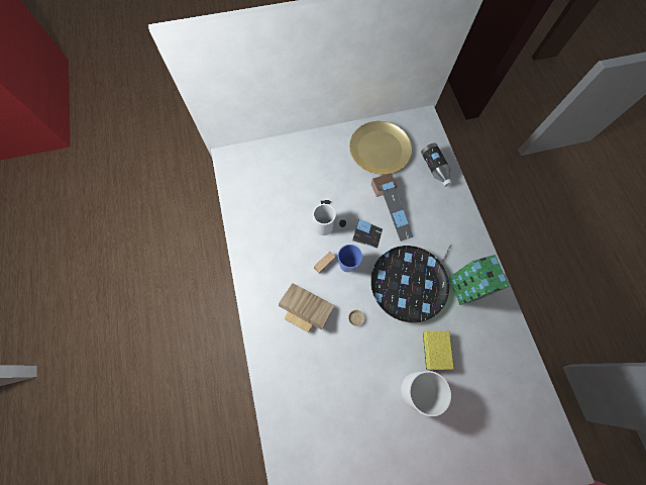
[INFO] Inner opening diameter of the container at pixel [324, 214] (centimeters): 6.6 centimetres
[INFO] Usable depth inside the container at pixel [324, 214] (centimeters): 9.9 centimetres
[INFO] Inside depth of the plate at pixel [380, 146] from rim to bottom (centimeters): 1.6 centimetres
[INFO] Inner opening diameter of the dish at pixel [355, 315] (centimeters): 4.7 centimetres
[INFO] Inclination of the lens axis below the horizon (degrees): 71°
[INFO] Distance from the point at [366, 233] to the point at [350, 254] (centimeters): 10.0 centimetres
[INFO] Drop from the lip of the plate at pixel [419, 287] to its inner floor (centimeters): 2.0 centimetres
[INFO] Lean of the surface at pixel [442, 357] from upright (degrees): 90°
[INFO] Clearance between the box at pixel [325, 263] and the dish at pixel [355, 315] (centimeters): 15.9 centimetres
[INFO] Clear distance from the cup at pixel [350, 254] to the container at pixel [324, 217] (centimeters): 8.3 centimetres
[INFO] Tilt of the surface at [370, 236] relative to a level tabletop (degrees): 16°
